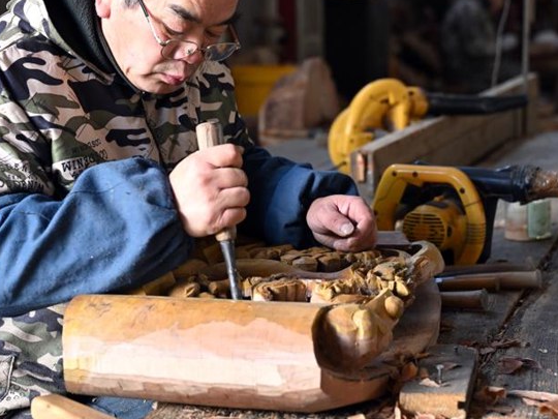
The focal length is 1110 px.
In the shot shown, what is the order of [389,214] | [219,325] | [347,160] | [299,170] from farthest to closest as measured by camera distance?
[347,160]
[389,214]
[299,170]
[219,325]

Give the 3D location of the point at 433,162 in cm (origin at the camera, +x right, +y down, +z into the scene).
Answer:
(50, -15, 364)

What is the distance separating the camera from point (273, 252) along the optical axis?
83.7 inches

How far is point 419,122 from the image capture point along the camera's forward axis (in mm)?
3778

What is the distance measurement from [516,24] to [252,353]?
11.4 m

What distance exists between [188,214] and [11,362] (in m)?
0.40

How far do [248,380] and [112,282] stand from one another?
29 cm

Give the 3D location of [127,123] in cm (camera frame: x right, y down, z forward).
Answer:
(-28, -16, 203)

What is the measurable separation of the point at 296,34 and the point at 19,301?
844 centimetres

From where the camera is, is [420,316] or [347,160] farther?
[347,160]

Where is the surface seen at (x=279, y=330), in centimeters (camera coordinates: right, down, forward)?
(0, 17, 157)

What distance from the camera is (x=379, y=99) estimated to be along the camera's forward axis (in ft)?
12.3

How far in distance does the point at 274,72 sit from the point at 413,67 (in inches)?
225

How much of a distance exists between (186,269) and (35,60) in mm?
442

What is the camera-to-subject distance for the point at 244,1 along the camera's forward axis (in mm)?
9083

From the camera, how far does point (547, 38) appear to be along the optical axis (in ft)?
38.8

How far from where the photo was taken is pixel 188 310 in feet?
5.35

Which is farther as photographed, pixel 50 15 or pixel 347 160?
pixel 347 160

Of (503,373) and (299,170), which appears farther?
(299,170)

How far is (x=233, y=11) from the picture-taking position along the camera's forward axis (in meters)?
1.94

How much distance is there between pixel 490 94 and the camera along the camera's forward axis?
4518 mm

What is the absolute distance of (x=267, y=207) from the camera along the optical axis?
7.50ft

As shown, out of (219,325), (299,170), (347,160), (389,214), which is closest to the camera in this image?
(219,325)
